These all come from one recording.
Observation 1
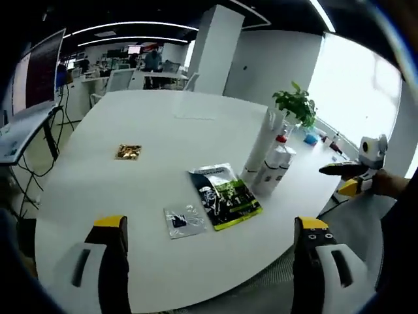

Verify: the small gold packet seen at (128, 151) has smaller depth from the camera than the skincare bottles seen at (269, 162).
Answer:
No.
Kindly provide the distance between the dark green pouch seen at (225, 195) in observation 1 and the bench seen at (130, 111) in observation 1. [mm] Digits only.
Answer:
544
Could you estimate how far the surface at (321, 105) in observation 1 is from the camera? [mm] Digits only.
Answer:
1710
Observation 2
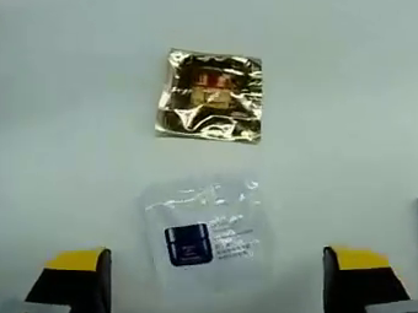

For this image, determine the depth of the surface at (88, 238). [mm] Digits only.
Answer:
133
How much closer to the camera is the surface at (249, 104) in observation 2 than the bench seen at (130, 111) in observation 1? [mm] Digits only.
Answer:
365
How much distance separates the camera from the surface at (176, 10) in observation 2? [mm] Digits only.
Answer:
183
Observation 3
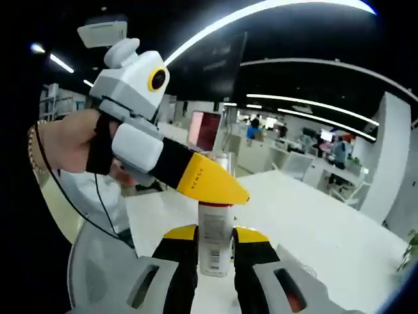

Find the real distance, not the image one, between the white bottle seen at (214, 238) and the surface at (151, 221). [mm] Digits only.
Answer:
405
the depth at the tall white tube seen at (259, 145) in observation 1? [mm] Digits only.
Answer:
283
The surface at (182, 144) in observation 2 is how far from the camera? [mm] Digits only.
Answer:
151
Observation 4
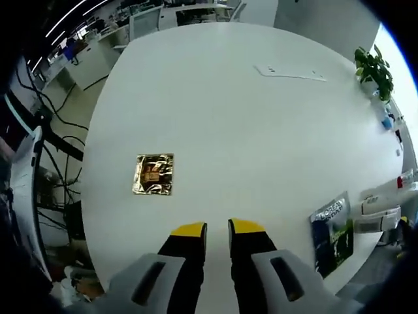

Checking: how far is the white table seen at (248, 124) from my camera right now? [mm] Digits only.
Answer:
221
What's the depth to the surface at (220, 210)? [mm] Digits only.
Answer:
172
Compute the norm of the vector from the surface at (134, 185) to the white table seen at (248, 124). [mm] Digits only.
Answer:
208
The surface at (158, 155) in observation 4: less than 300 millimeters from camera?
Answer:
Yes.
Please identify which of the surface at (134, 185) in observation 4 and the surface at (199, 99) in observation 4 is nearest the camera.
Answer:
surface at (134, 185) in observation 4
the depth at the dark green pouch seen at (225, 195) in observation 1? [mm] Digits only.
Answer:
281
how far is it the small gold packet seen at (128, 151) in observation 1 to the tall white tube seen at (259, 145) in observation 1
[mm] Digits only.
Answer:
322
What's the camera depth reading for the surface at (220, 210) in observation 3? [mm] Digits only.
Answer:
98
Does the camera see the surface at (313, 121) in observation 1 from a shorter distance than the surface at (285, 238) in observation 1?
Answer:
No.
